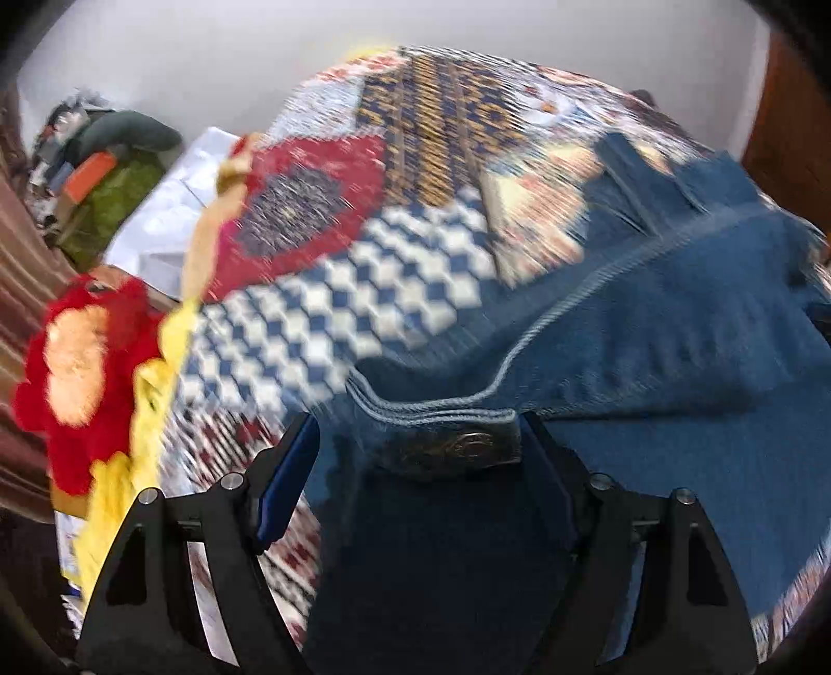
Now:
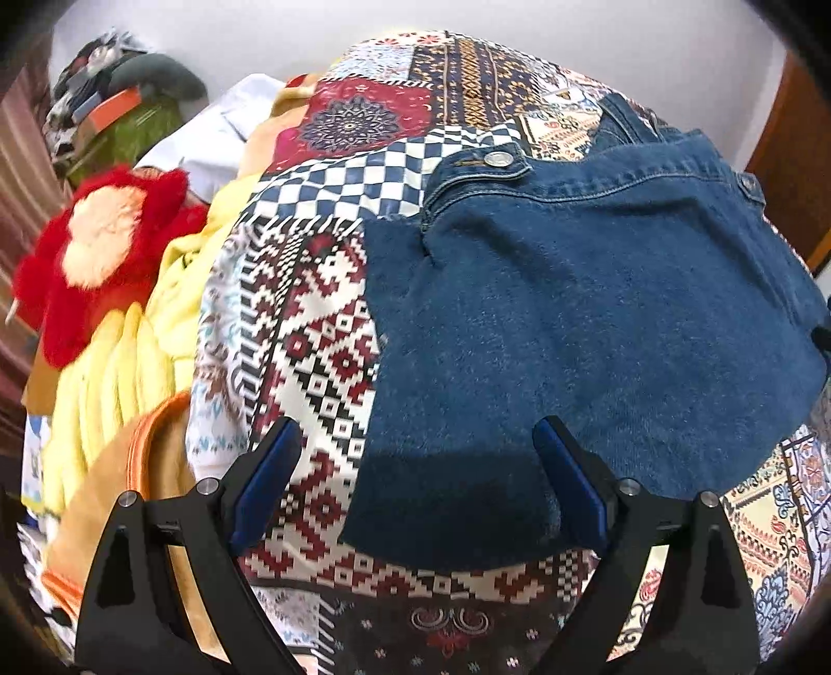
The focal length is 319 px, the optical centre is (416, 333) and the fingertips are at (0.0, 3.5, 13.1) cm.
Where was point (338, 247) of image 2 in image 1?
[268, 440]
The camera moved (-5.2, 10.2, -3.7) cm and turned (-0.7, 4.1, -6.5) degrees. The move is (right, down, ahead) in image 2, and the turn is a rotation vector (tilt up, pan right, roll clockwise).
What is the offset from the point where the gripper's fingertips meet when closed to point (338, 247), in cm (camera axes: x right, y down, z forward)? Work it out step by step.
Match in image 1: (268, 440)
Lens distortion: too large to triangulate
Depth ≈ 19.1 cm
Right of the camera ≈ -4.9 cm
Down from the camera ≈ -5.4 cm
Offset = (right, down, depth) - fingertips = (-4.9, -5.4, 19.1) - (0.0, 3.5, 13.1) = (-4.9, -8.9, 6.0) cm
Between the fingers? no
